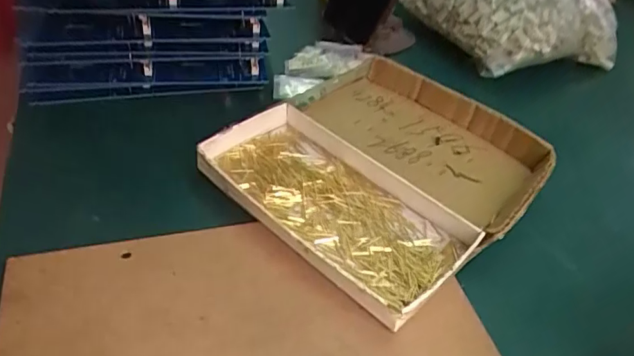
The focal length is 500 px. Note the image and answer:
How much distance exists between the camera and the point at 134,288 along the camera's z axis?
0.30 metres

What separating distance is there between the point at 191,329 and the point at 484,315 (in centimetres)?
17.7

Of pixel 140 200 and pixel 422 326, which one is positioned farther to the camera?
pixel 140 200

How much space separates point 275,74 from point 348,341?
285 millimetres

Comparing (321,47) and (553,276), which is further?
(321,47)

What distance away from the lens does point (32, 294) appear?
0.28m

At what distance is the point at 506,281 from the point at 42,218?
1.621 feet

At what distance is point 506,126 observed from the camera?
0.41 meters

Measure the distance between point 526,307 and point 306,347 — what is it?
0.482 feet

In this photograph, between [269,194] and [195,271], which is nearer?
[195,271]

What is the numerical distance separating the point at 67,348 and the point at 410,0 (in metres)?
0.45

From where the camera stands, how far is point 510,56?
48.4 centimetres

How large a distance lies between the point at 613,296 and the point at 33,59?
0.48 m

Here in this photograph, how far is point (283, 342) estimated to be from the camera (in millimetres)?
283

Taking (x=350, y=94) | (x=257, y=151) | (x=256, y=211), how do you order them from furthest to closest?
(x=350, y=94), (x=257, y=151), (x=256, y=211)

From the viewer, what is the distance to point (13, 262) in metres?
0.30

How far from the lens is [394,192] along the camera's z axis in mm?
367

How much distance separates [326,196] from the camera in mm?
361

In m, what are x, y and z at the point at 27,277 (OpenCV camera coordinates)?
(-0.169, 0.058, 0.295)

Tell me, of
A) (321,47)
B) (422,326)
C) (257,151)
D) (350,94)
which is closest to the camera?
(422,326)

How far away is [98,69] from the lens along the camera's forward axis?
0.44 m

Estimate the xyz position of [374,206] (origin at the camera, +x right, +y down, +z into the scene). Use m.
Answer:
(0.041, 0.020, 0.362)

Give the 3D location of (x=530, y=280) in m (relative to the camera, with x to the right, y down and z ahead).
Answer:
(0.143, 0.069, 0.338)
